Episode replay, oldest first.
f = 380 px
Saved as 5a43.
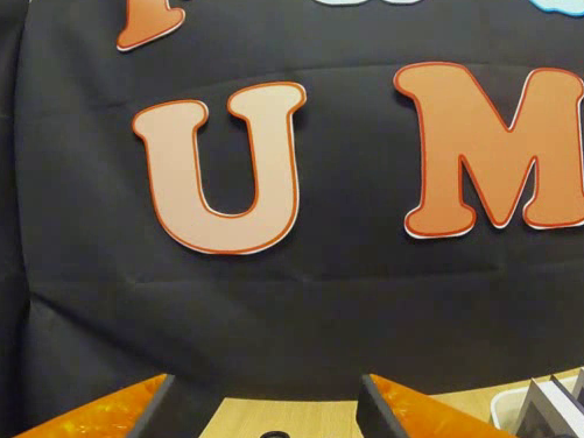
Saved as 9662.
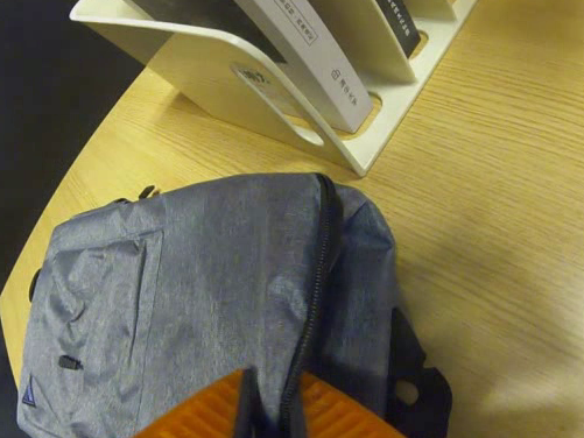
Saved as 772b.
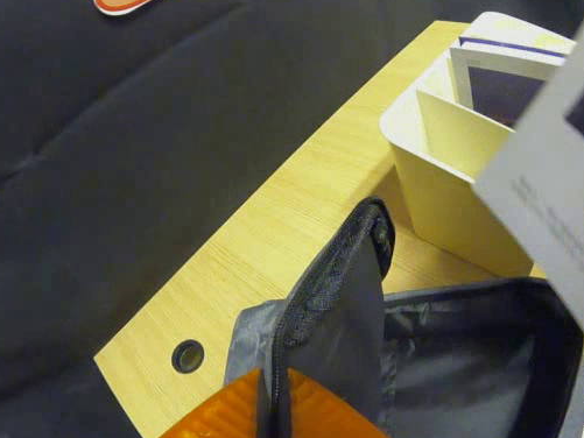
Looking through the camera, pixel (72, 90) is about 12.2 in away.
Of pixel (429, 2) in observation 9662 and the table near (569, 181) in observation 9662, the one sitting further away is pixel (429, 2) in observation 9662.
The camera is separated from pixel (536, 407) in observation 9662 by 5.4 in.
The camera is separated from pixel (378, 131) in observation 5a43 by 22.6 in.
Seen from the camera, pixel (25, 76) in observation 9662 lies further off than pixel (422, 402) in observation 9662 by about 10.1 in.
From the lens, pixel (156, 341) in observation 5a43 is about 28.1 in away.
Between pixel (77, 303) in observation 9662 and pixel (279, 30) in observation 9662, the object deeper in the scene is pixel (77, 303) in observation 9662.
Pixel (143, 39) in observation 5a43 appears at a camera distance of 24.2 in.
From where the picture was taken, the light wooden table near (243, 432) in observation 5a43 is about 24.9 in away.
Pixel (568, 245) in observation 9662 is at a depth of 6.4 in.
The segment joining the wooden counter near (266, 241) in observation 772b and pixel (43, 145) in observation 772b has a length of 14.6 in.
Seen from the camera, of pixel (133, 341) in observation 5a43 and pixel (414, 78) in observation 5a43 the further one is pixel (133, 341) in observation 5a43.
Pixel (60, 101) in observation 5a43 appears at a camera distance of 24.9 in.
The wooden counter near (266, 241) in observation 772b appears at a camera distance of 23.2 in.
